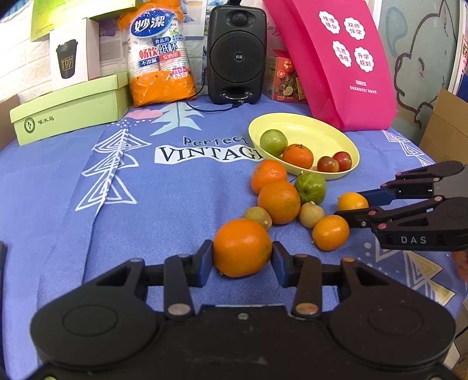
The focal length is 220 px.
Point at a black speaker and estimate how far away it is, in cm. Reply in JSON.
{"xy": [236, 55], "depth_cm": 38.8}
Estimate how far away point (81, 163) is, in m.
0.248
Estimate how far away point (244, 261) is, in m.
0.132
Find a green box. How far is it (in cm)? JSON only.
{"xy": [70, 110], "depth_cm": 30.4}
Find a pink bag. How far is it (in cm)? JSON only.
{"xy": [336, 61], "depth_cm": 38.3}
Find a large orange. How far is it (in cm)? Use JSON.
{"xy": [242, 247], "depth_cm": 13.2}
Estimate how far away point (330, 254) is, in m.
0.182
